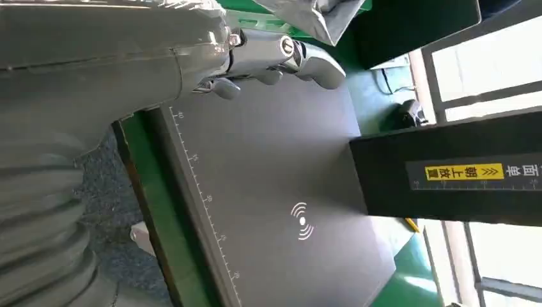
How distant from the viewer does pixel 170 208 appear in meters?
0.282

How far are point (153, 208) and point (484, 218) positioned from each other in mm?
396

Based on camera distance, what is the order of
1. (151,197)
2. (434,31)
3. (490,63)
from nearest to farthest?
1. (151,197)
2. (434,31)
3. (490,63)

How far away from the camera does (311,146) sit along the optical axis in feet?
1.322

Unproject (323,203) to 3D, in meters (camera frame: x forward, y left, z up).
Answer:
(0.400, -0.069, -0.071)

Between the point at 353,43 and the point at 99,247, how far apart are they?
878 mm

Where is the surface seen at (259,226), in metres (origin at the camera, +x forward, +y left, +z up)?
(0.318, 0.019, -0.083)

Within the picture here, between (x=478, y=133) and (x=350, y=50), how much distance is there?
0.991ft

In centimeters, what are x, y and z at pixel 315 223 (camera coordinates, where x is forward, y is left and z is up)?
(38.3, -5.5, -9.6)

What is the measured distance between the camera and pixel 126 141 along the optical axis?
0.264 metres

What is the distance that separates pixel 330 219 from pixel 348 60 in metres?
0.314

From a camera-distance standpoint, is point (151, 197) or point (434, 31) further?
point (434, 31)

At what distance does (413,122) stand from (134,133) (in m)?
0.562

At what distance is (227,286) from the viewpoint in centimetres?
28.1

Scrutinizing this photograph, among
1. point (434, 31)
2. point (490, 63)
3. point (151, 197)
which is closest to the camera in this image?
point (151, 197)

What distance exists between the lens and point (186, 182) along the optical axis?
26.9 cm

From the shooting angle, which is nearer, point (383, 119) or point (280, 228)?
point (280, 228)

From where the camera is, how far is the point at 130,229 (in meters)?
0.861

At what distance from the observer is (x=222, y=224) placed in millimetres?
287

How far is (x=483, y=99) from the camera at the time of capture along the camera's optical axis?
2.046 meters

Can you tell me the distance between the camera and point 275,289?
1.045ft

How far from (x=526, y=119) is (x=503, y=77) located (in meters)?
2.203

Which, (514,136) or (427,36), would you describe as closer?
(514,136)
